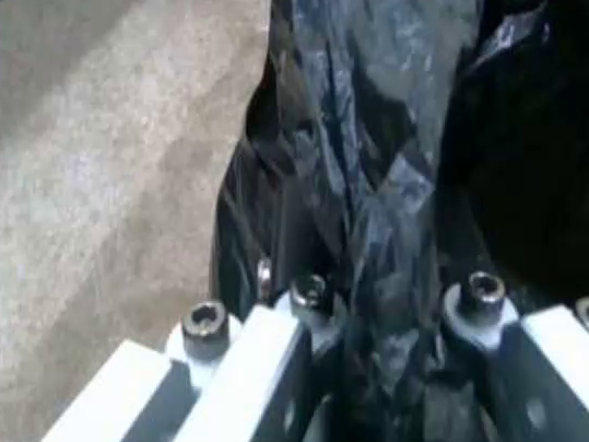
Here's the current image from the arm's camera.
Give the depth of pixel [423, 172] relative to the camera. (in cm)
The distance from the camera to pixel [423, 172] comes out to 10.0 cm.
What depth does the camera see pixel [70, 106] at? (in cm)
The distance from the camera to pixel [70, 106] is 61.2 cm.
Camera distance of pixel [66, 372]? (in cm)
The z-distance from the camera to pixel [66, 372] is 46.8 cm.
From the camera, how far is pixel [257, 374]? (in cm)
Pixel [257, 374] has a depth from the camera of 8.6 cm.
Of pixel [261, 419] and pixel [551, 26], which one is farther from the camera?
As for pixel [551, 26] and pixel [261, 419], the farther away is pixel [551, 26].
